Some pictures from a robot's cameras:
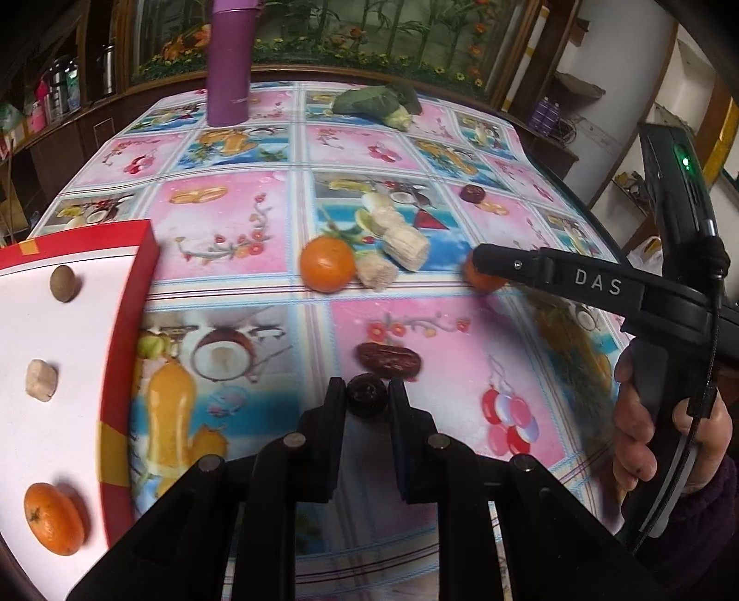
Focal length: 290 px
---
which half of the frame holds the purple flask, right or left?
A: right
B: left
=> B
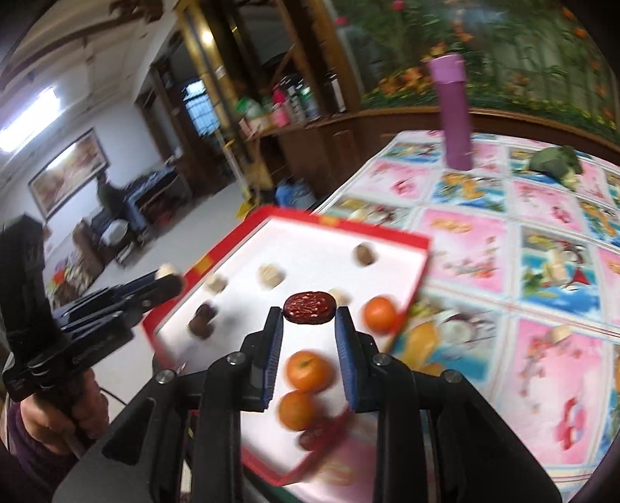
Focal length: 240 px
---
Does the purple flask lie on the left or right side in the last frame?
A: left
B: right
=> B
